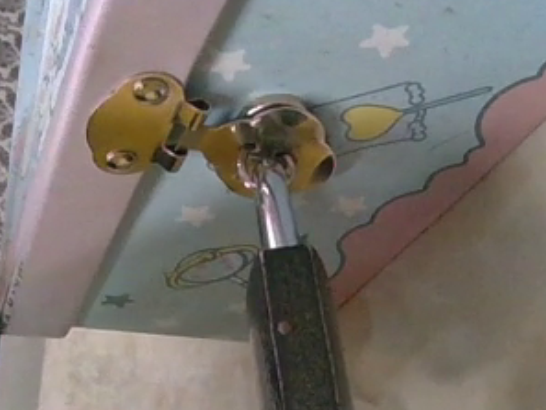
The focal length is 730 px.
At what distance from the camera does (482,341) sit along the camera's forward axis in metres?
0.126

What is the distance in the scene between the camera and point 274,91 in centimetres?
11.0

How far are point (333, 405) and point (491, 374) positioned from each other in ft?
0.154

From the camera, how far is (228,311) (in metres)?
0.184

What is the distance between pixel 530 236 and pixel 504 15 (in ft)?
0.126

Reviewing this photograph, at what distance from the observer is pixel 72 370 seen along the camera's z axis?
0.504 m

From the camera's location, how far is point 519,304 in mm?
119

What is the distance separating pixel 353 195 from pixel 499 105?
1.25 inches

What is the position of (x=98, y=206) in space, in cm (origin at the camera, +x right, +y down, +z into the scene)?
(-3.1, 0.1, 13.1)

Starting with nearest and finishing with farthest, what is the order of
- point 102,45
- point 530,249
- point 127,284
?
point 102,45, point 530,249, point 127,284

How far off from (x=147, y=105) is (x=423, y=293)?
6.9cm

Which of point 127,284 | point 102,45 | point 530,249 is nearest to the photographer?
point 102,45

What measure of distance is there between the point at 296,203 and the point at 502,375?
4.8cm

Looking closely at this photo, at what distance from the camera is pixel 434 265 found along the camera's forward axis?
14.3 centimetres

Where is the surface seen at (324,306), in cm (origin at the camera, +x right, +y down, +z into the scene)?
(0.7, 1.3, 9.5)

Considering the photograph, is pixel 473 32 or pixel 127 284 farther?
pixel 127 284

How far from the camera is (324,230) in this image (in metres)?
0.144

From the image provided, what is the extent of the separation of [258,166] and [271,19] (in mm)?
23

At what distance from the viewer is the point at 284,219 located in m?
0.105

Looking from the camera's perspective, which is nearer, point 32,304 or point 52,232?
point 52,232

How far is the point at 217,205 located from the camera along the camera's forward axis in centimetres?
13.8

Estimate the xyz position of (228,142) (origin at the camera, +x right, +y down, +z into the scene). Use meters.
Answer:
(-0.007, -0.009, 0.113)

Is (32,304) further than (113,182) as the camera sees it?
Yes
